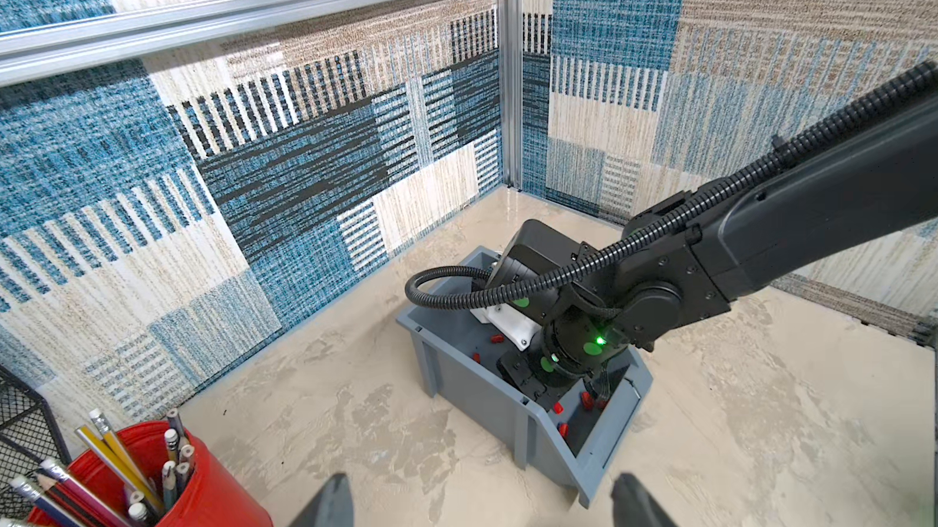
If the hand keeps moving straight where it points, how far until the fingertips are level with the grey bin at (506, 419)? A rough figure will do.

~24 centimeters

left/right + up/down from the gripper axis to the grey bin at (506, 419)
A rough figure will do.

2 centimeters right and 22 centimeters down

